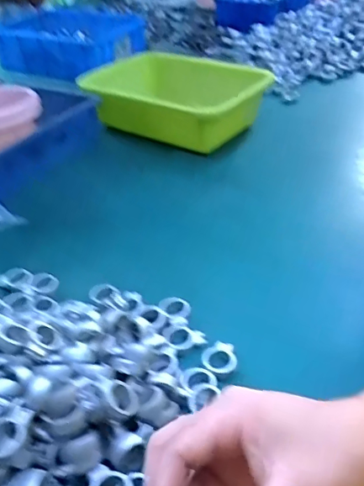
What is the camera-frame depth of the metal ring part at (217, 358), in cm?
39.2
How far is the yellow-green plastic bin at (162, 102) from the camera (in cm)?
75.0
